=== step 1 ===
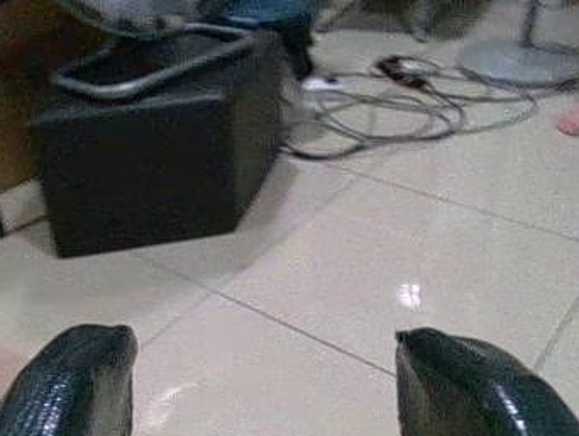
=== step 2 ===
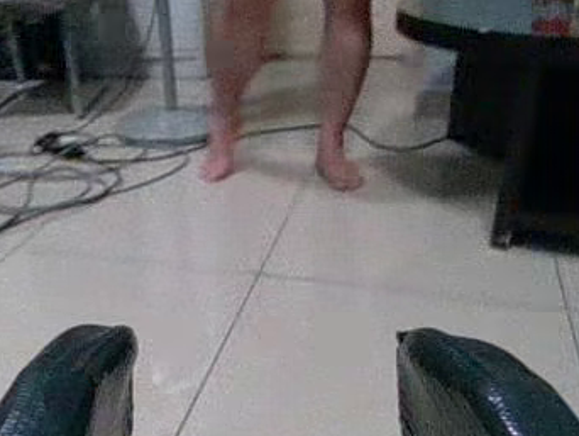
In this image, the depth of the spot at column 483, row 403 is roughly 2.9 in.
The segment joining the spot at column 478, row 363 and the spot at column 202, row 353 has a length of 40.6 in.
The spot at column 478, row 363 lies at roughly 3.3 in from the camera.
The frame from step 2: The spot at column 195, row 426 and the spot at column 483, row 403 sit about 36.2 in from each other.
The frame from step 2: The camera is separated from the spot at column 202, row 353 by 42.6 in.
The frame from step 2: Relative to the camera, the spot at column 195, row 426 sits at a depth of 37.0 in.
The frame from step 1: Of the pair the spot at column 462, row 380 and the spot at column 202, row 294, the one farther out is the spot at column 202, row 294.
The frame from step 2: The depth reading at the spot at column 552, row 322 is 46.4 in.
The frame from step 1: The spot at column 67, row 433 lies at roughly 2.6 in from the camera.
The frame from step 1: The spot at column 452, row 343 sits 3.9 in from the camera.
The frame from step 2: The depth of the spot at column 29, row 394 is 2.8 in.
